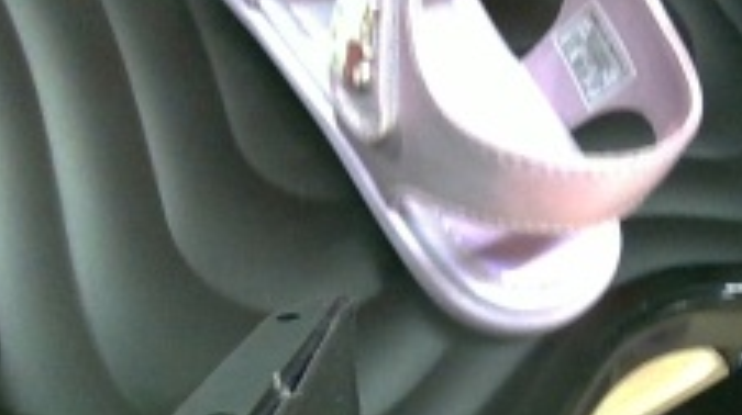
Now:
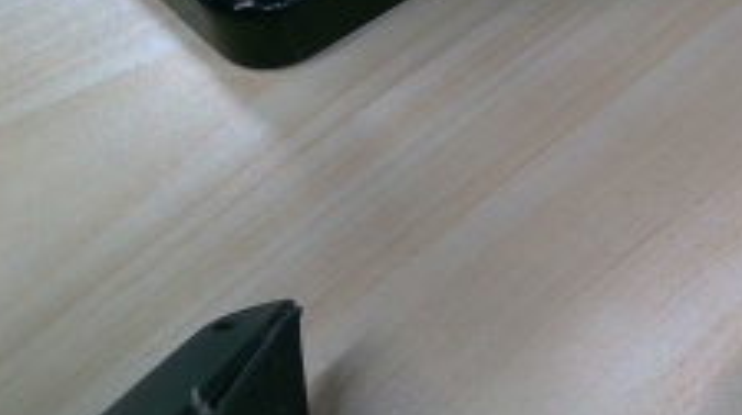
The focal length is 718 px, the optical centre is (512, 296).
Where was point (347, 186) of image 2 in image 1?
out of view
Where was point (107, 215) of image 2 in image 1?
out of view
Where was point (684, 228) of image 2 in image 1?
out of view
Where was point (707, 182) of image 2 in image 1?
out of view
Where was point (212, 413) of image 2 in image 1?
on the gripper
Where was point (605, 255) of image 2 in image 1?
out of view
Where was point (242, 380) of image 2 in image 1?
on the gripper
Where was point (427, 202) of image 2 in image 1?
out of view
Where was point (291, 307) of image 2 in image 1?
on the gripper
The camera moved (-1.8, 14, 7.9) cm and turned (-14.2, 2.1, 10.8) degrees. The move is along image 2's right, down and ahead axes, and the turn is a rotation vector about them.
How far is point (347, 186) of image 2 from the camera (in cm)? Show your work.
In image 1: out of view, so can't triangulate
Depth by eye ≈ 12.6 cm
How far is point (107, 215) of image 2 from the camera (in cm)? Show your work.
In image 1: out of view, so can't triangulate
Depth by eye ≈ 12.2 cm
